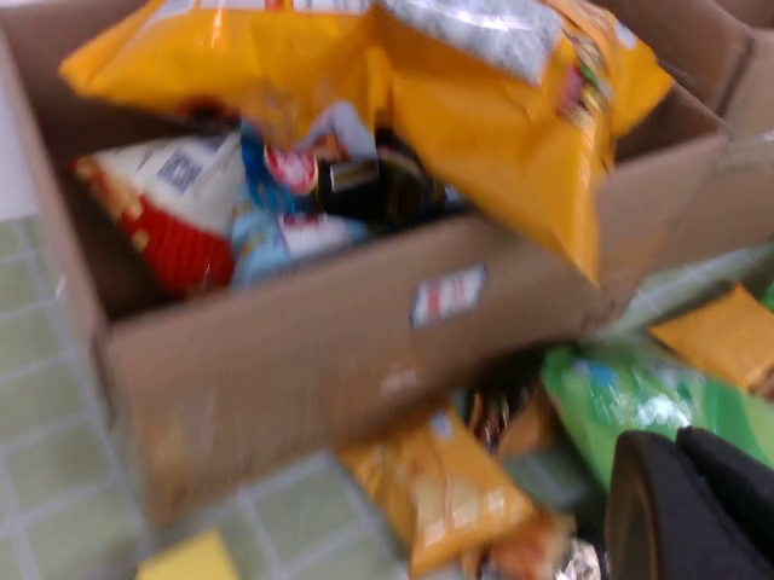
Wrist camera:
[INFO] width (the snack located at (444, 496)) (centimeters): 6.1
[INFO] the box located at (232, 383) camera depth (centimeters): 29.3
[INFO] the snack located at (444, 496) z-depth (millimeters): 365
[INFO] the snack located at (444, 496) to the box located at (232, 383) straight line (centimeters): 13.3
